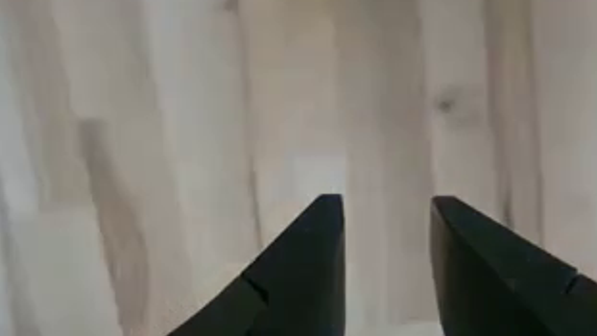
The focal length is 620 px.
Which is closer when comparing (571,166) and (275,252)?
(275,252)

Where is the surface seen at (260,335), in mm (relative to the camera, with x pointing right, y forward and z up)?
(-4, 63, -16)

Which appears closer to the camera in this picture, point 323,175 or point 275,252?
point 275,252

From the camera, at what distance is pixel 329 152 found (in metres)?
0.328

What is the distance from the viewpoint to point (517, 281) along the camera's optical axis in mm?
75

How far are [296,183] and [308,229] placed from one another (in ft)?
0.800

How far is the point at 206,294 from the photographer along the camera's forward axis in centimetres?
35.5

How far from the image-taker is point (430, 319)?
359 millimetres

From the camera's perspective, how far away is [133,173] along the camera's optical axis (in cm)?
33.3

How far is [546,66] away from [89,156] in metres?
0.240

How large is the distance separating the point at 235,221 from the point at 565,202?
0.590 feet

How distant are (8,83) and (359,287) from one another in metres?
0.211

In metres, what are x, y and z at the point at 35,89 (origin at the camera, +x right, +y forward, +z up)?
(-0.131, 0.319, 0.040)

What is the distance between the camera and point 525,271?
77 mm

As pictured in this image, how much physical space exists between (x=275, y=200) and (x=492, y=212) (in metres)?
0.118

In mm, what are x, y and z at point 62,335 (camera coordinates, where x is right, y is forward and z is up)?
(-130, 364, -92)

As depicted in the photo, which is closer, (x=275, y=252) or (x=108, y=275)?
(x=275, y=252)

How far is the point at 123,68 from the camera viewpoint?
315 mm

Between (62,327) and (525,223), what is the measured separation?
262 millimetres

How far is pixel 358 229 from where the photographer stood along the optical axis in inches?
13.45

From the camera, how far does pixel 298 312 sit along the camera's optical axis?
0.068m
